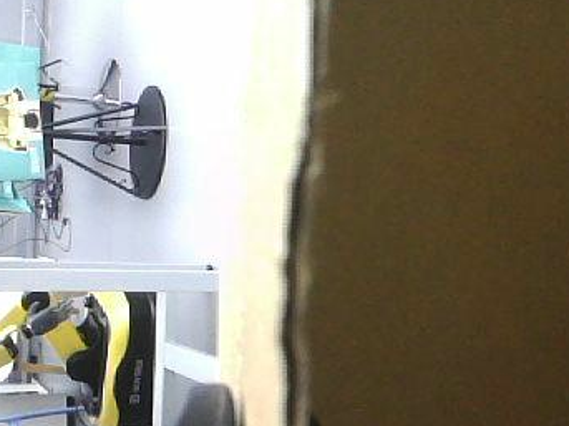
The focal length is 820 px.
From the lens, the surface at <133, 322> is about 318.6 cm away.
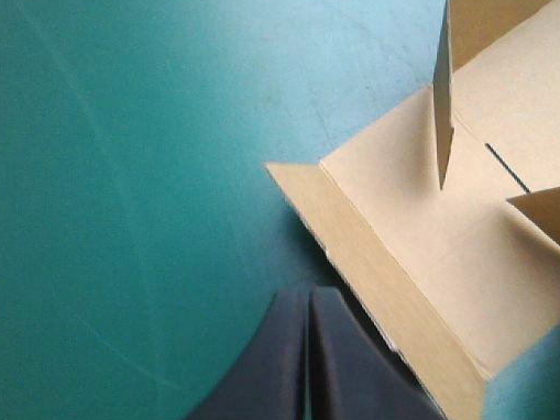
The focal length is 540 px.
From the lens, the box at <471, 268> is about 25.7 cm away.
